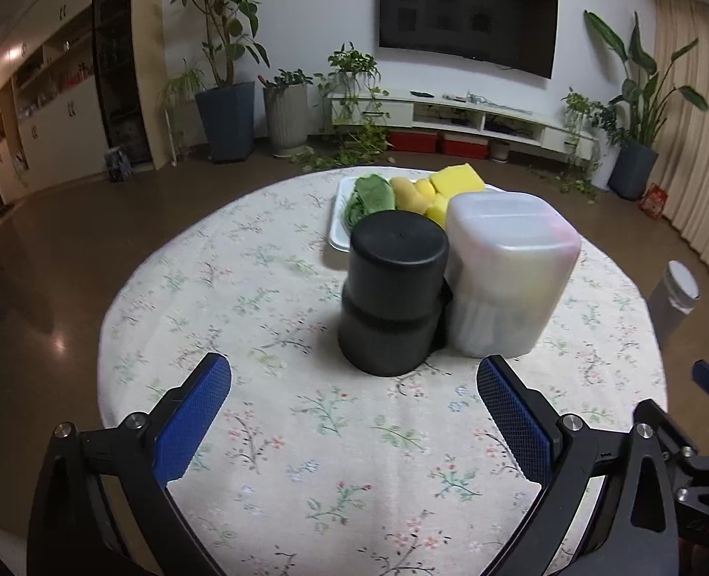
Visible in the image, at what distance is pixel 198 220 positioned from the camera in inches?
51.53

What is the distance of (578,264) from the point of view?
35.4 cm

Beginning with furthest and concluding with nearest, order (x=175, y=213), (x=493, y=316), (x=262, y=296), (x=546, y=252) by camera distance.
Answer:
(x=175, y=213)
(x=262, y=296)
(x=493, y=316)
(x=546, y=252)

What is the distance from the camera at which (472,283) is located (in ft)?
0.69

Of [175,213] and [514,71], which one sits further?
[514,71]

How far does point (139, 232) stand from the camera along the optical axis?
1255 mm

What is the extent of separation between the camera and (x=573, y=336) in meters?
0.27

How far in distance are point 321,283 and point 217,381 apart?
0.23 m

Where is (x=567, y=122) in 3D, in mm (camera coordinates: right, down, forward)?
(1588, -1194, 1551)

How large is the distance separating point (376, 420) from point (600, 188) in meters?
2.71

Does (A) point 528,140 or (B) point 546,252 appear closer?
(B) point 546,252

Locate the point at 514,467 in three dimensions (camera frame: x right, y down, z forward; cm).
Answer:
(12.3, 14.1, 17.8)

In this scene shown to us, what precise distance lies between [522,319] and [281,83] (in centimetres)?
185.2

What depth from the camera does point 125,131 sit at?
1.63 meters

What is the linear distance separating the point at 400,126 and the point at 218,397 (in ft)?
6.28

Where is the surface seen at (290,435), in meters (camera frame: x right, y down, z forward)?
(-0.047, 0.112, 0.204)

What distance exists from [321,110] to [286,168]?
51.8cm

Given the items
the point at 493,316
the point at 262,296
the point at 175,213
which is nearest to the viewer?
the point at 493,316

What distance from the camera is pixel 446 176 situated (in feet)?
1.26

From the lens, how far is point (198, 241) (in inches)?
14.86

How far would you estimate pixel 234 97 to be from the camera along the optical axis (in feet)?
4.80

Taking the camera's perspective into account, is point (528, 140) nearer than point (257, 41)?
No

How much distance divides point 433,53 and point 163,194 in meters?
2.02
